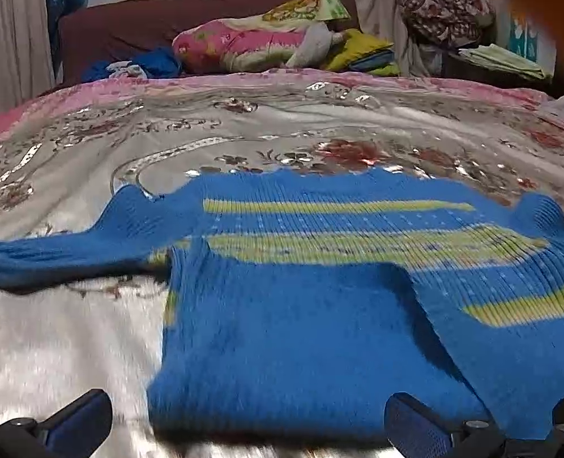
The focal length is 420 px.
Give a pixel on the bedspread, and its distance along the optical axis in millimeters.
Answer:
(29, 333), 248 millimeters

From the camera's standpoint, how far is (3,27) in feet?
5.555

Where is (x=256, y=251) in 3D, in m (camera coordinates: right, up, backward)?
(-0.019, -0.017, -0.320)

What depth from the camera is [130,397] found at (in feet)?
0.690

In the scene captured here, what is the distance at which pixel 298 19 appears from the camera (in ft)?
6.053

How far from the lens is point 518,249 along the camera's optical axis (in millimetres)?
324

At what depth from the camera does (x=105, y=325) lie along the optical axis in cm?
25.5

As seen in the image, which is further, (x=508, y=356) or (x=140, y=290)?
(x=140, y=290)

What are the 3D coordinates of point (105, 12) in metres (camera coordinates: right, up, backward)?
(-0.912, 1.217, -1.936)

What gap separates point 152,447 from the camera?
0.185m

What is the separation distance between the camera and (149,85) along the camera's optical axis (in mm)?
1152

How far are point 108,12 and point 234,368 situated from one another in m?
2.325

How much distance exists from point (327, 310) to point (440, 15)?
2026 mm

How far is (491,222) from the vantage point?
1.229 ft

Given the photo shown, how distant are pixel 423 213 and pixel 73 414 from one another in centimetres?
36.7

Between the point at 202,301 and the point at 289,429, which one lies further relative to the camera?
the point at 202,301

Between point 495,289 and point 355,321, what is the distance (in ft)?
0.416

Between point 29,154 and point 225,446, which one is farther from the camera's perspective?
point 29,154
